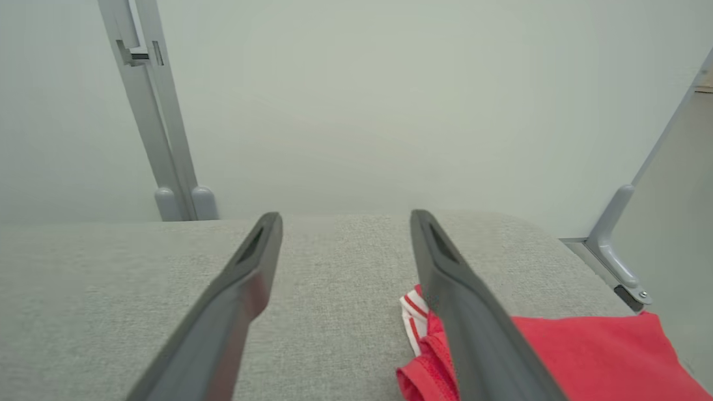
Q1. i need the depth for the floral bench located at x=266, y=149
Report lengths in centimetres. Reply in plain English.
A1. I can't spot any floral bench.

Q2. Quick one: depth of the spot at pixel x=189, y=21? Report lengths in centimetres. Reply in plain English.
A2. The depth is 44.6 cm.

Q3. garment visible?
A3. Yes.

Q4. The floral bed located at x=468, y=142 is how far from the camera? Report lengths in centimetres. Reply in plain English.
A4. I don't see the floral bed anywhere in the frame.

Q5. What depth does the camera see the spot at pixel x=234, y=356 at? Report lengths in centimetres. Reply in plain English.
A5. Roughly 6.8 cm.

